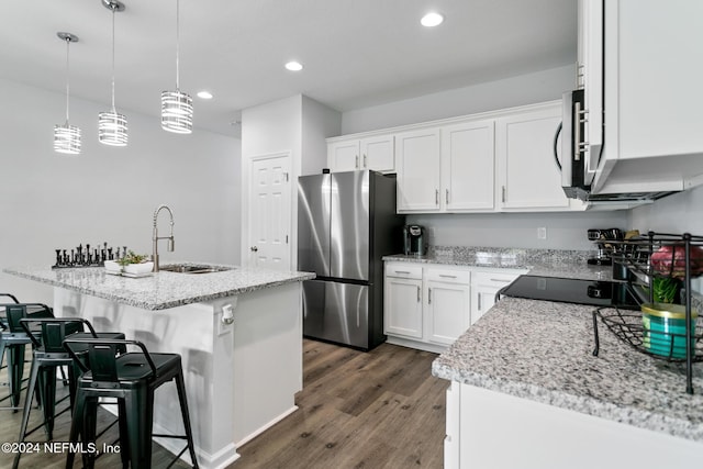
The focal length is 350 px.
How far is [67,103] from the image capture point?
3854mm

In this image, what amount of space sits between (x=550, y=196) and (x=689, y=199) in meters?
1.80

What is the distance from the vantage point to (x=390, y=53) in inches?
120

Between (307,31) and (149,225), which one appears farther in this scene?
(149,225)

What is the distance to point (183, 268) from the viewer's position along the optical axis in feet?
9.45

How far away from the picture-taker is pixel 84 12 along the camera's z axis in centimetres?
246

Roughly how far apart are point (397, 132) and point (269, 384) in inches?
112

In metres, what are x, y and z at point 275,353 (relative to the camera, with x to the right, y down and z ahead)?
(-0.48, 0.74, 2.17)

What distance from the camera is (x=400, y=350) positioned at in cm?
351

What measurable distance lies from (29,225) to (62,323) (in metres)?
2.96

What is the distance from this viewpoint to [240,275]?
89.5 inches

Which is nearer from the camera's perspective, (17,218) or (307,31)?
(307,31)

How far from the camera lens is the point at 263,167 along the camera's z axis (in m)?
4.39

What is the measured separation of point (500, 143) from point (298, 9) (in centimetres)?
210

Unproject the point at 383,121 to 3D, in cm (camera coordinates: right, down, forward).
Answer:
(40, -141, 431)

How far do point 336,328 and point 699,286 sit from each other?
288 cm

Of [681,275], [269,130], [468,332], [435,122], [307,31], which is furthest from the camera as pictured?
[269,130]

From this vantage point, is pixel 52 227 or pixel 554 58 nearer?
pixel 554 58

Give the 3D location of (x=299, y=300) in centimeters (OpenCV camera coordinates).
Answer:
(-36, 45, 237)

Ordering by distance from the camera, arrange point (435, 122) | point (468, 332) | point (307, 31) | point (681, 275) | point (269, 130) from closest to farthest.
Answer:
1. point (681, 275)
2. point (468, 332)
3. point (307, 31)
4. point (435, 122)
5. point (269, 130)

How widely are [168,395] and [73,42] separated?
9.62 feet

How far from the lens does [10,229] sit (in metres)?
3.64

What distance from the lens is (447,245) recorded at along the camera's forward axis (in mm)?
3889
